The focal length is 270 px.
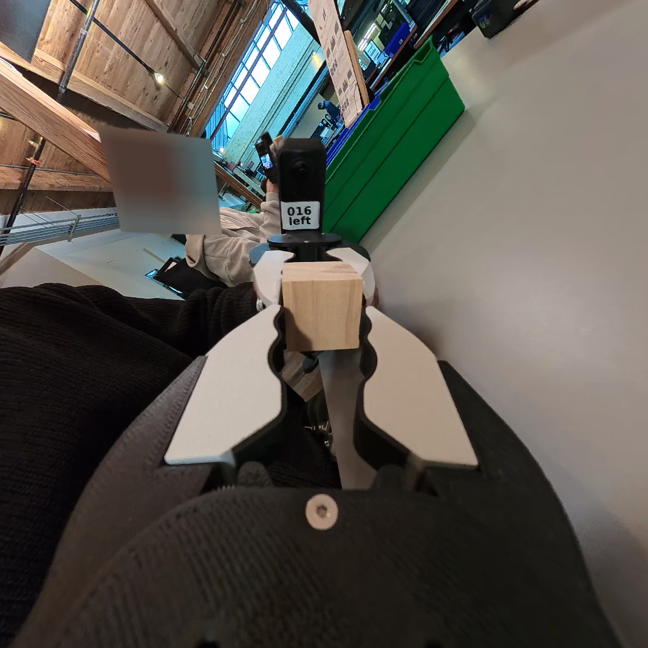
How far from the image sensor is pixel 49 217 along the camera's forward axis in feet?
12.012

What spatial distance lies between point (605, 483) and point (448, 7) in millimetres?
3092

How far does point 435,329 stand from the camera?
20.1 cm

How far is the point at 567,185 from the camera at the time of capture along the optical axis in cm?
17.7

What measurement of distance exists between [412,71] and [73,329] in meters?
0.535

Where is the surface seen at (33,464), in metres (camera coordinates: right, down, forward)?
(-0.209, 0.101, 0.196)

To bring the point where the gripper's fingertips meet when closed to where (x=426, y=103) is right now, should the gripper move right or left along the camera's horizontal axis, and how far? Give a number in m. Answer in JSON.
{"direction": "right", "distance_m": 0.146}

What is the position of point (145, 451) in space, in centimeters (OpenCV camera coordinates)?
(-4.2, 3.0, 6.4)

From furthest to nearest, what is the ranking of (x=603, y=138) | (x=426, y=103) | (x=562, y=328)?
(x=426, y=103) > (x=603, y=138) > (x=562, y=328)

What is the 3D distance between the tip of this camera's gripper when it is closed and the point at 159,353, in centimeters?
29.7

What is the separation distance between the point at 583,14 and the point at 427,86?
0.159 metres

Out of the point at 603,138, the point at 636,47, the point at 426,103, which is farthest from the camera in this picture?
the point at 426,103

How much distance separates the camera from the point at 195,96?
4.980 meters

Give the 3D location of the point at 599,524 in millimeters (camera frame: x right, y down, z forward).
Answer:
(91, 66, 90)

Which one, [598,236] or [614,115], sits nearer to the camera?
[598,236]

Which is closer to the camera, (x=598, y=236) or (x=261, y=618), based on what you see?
(x=261, y=618)

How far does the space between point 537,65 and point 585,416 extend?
40.2cm

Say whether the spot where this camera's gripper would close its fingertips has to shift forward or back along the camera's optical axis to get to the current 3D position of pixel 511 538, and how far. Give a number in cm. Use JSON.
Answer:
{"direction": "back", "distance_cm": 9.5}

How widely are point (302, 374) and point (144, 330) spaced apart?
1.788 meters

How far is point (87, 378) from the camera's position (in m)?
0.263

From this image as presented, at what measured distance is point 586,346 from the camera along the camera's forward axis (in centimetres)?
12.0

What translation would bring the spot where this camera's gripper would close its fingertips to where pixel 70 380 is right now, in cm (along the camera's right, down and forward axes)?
(-23.6, 5.9, 10.7)

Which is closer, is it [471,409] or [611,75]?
[471,409]

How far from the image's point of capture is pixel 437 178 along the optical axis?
0.350 metres

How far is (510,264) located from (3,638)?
35.9 centimetres

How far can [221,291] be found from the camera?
46.7cm

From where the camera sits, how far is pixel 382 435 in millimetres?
69
